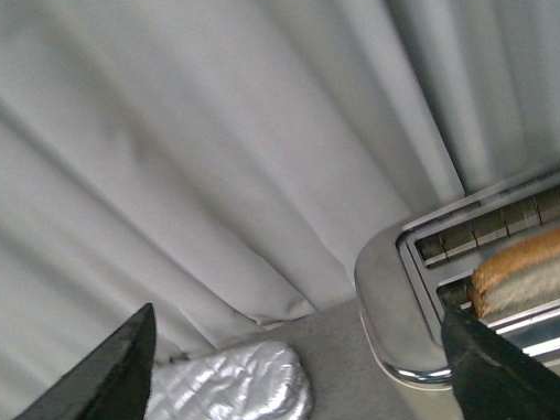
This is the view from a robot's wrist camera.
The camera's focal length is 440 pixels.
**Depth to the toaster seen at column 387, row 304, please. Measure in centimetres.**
33.2

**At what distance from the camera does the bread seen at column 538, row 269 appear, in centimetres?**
28.0

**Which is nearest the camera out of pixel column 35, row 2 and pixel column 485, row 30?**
pixel column 35, row 2

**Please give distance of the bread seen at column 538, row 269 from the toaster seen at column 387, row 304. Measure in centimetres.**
10.2

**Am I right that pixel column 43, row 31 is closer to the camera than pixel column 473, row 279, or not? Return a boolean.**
false

